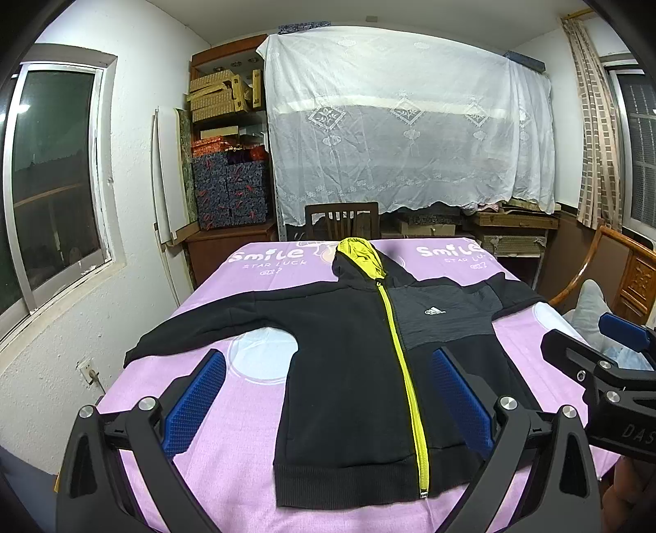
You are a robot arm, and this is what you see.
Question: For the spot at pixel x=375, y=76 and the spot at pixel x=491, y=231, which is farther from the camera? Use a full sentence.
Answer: Between the spot at pixel x=375, y=76 and the spot at pixel x=491, y=231, the more distant from the lens is the spot at pixel x=491, y=231.

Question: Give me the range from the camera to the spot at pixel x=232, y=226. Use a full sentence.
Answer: From the lens, the spot at pixel x=232, y=226 is about 5.2 feet away.

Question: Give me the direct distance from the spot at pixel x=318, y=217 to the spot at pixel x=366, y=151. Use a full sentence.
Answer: From the spot at pixel x=318, y=217 to the spot at pixel x=366, y=151 it is 1.5 feet.

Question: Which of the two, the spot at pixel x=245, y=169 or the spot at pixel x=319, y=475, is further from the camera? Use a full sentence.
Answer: Checking the spot at pixel x=245, y=169 against the spot at pixel x=319, y=475, the farther from the camera turns out to be the spot at pixel x=245, y=169.

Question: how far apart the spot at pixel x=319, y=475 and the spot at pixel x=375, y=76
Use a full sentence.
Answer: The estimated distance from the spot at pixel x=375, y=76 to the spot at pixel x=319, y=475 is 5.2 feet.

